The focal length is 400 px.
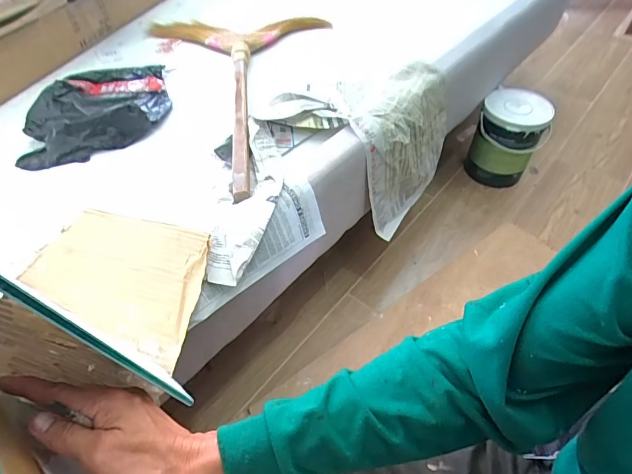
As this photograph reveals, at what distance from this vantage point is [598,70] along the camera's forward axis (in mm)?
1362

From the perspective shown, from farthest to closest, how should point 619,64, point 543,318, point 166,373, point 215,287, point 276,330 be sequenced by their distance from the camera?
point 619,64 > point 276,330 > point 215,287 > point 166,373 > point 543,318

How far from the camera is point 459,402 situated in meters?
0.320

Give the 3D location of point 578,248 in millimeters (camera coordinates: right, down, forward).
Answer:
(186, 8, 285)

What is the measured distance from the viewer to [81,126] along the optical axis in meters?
0.656

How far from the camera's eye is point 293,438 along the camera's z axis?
11.97 inches

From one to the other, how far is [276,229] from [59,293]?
0.873 ft

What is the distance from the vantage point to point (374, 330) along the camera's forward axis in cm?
84.2

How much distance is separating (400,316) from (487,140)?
1.645ft

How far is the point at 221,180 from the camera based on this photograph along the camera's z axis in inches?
24.74

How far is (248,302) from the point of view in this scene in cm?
61.5

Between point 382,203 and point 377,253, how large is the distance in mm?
222

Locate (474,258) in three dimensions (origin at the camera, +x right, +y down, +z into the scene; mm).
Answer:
(375, 50, 950)

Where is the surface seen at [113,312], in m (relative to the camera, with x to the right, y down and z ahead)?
(-0.221, 0.082, 0.439)

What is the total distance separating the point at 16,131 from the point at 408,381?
28.89 inches

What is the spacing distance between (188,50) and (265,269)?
2.046ft

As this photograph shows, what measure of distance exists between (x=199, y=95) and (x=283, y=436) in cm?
86.8

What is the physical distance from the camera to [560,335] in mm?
274

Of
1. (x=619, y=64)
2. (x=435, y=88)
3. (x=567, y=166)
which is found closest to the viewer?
(x=435, y=88)

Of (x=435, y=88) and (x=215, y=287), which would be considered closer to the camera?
(x=215, y=287)

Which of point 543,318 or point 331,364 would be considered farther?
point 331,364

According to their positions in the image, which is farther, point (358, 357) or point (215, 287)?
point (358, 357)

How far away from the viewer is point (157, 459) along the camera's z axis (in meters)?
0.284
